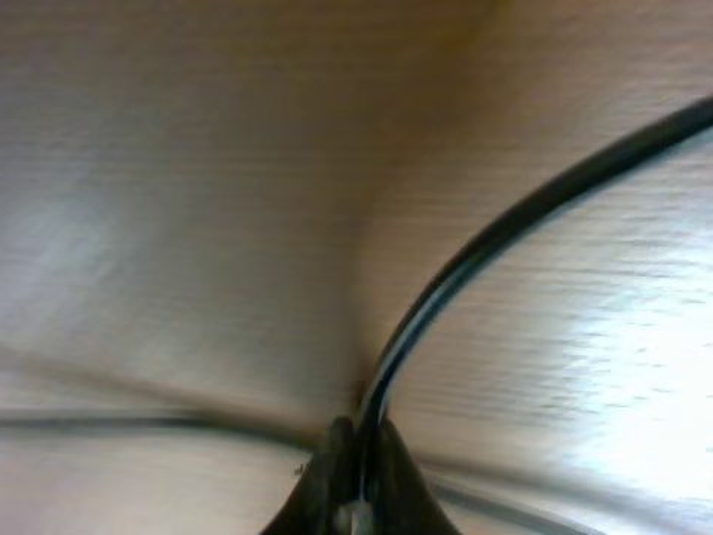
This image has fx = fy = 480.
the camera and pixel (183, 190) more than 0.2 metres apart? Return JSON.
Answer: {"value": false}
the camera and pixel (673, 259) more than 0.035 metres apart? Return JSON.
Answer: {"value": true}
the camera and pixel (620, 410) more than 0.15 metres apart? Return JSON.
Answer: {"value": false}
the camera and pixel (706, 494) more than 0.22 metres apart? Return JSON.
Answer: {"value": false}
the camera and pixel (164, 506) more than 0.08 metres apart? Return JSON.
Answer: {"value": true}
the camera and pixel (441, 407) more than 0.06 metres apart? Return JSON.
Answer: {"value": true}
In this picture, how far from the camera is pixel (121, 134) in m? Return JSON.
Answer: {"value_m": 0.075}
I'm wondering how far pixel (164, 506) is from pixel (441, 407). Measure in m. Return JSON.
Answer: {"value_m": 0.086}
